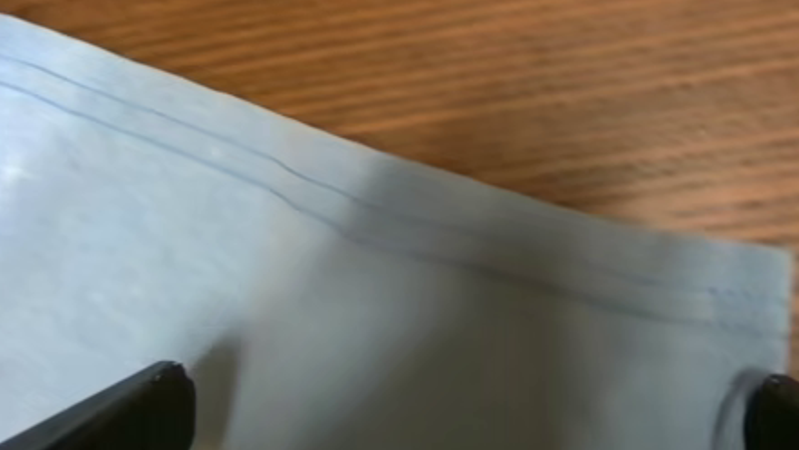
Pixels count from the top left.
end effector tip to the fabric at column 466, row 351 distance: 1.9 cm
